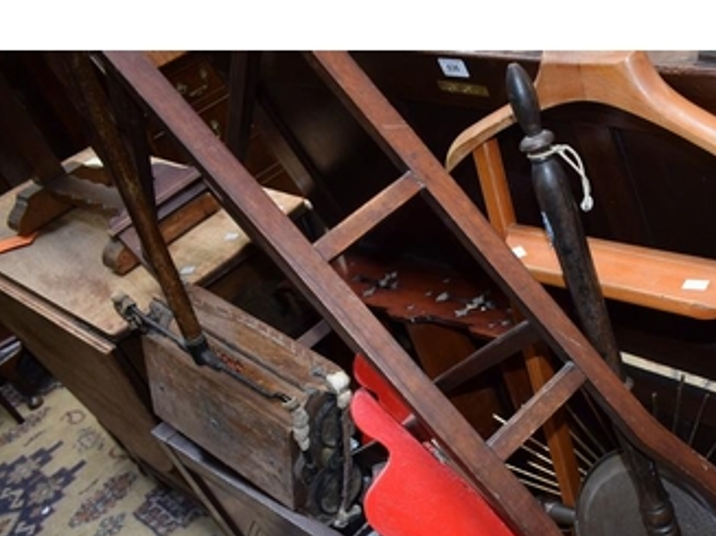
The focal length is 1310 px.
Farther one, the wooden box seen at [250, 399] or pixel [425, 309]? Pixel [425, 309], it's more distant.
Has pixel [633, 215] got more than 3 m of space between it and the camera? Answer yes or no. no
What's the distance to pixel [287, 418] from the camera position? 1.59 m from the camera.
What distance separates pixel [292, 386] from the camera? Maybe 1.61 m.
